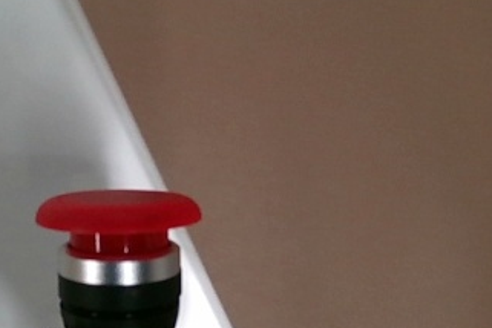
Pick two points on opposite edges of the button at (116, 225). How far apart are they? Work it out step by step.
True size ≈ 3.4 cm
Edge pixels: (43, 225), (184, 225)
Apparent size = 184 - 43 = 141 px
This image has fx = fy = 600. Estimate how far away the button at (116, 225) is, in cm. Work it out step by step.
Distance from the camera = focal length · true size / apparent size = 600 · 3.4 / 141 = 14.5 cm
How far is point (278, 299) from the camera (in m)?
0.37
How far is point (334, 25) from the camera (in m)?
0.37
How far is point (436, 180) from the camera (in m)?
0.38
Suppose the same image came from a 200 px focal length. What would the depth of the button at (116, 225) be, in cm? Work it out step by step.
Distance from the camera = focal length · true size / apparent size = 200 · 3.4 / 141 = 4.8 cm
